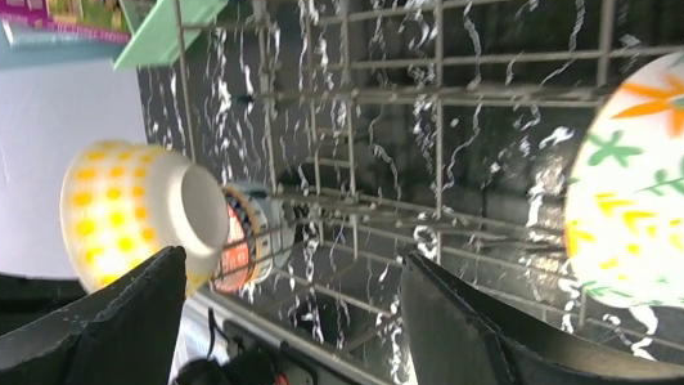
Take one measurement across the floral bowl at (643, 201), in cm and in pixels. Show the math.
Actual size ~ 10.0 cm
Edges: (631, 75), (631, 307)
Size in the image = 307 - 75 = 232 px
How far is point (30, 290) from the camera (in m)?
0.27
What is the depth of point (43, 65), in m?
0.60
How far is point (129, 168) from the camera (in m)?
0.29
